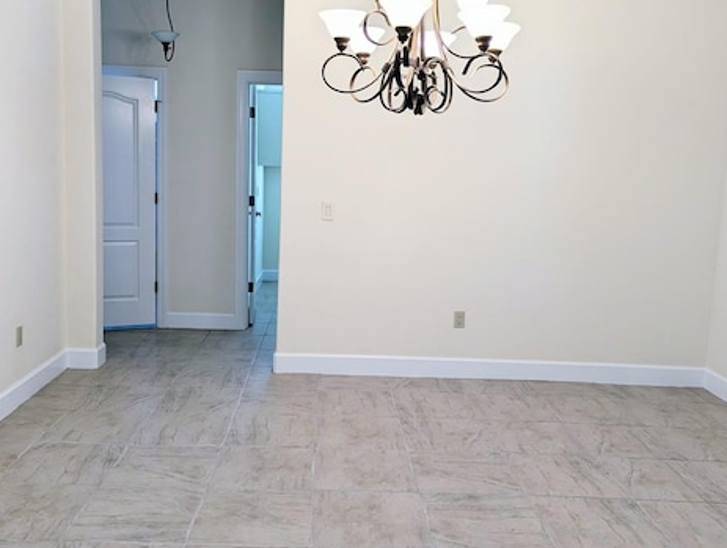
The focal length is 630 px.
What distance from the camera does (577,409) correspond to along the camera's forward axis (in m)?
3.74

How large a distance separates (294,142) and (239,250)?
5.16 ft

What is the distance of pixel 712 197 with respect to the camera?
13.3ft

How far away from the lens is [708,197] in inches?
160

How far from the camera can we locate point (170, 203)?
513 centimetres

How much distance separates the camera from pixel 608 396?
13.1ft

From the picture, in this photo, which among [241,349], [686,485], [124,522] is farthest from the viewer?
[241,349]

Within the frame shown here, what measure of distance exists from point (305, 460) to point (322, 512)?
1.49ft

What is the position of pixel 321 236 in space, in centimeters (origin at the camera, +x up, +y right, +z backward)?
(24, -27, -400)

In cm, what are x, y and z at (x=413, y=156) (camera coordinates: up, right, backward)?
(74, 31, -395)

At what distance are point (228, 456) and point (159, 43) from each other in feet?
11.6

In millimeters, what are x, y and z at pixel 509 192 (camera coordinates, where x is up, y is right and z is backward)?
(515, 911, -4022)

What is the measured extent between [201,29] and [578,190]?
10.3 feet

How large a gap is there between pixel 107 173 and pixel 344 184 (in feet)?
6.96

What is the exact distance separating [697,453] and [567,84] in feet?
7.17

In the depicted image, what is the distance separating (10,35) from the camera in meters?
3.10

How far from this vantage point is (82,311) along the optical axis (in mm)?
3974

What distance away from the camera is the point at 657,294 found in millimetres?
4148

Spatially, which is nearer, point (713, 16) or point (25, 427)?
point (25, 427)

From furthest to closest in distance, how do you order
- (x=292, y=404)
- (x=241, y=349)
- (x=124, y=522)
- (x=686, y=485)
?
(x=241, y=349) > (x=292, y=404) > (x=686, y=485) > (x=124, y=522)

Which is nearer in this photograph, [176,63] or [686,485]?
[686,485]

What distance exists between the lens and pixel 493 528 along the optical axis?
2.41m

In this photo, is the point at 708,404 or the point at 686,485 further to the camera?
the point at 708,404
